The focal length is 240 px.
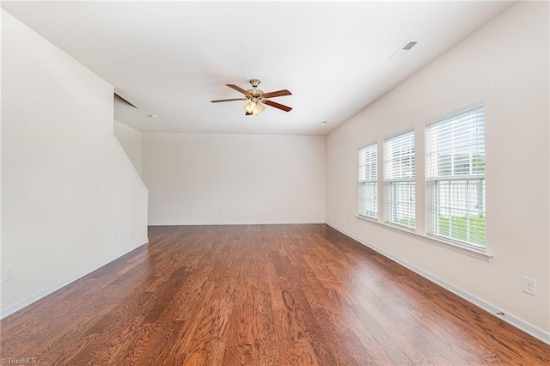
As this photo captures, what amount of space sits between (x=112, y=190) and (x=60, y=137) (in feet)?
3.52

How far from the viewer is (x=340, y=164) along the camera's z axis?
6027mm

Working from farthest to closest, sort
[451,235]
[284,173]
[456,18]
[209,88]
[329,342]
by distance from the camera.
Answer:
[284,173]
[209,88]
[451,235]
[456,18]
[329,342]

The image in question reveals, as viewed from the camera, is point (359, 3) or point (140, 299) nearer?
point (359, 3)

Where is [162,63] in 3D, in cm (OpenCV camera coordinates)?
(-133, -142, 287)

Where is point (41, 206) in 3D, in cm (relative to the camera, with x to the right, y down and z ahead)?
(-230, 23, 238)

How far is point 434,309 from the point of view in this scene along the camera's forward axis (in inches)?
84.0

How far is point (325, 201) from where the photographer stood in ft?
23.7

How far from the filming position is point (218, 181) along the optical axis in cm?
694

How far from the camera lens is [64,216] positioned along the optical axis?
267cm

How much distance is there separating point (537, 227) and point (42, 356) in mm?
3510

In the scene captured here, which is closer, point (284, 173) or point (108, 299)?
point (108, 299)

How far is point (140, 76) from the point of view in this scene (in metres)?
3.21

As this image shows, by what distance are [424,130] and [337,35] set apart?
62.5 inches

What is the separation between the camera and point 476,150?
229cm

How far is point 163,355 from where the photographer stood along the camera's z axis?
1.55 meters

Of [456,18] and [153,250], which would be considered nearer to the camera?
[456,18]

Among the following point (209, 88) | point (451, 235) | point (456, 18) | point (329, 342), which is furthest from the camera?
point (209, 88)

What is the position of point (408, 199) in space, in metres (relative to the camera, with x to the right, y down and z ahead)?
(1.88, 0.24, 3.39)

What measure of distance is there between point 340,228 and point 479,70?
171 inches

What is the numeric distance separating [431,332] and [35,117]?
154 inches

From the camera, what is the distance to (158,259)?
368cm

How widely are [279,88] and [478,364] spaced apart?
3533mm
